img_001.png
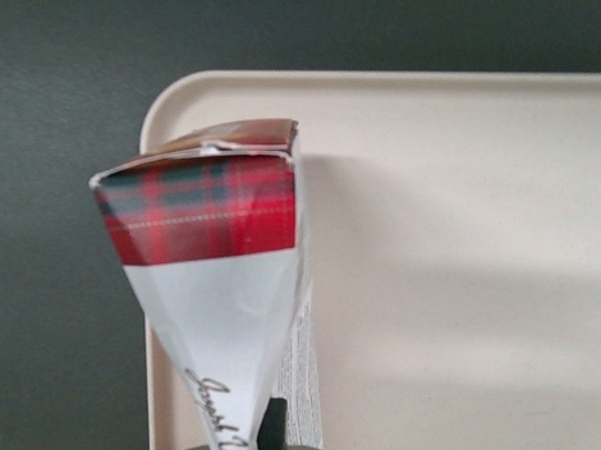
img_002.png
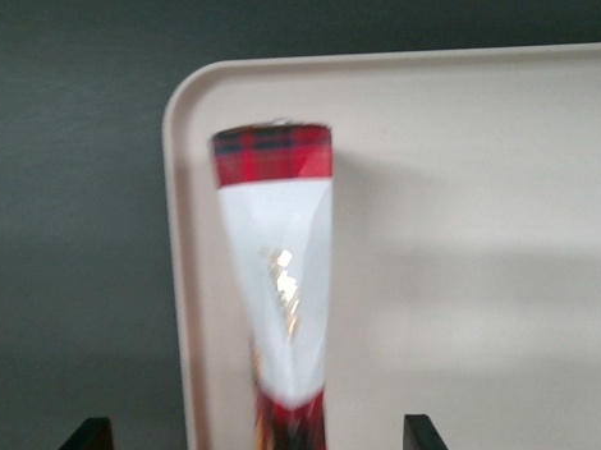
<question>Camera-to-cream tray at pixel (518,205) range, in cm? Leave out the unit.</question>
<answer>27.3</answer>
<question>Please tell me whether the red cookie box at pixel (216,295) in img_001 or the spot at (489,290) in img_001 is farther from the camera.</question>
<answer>spot at (489,290) in img_001</answer>
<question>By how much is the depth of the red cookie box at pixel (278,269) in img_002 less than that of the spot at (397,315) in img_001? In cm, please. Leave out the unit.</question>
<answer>7.8</answer>
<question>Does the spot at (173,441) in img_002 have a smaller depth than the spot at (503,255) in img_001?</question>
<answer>No.</answer>
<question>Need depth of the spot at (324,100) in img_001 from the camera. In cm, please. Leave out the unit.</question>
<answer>24.4</answer>
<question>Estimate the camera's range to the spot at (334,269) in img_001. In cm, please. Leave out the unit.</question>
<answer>24.4</answer>
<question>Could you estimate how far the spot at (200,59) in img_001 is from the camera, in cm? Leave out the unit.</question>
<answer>24.5</answer>
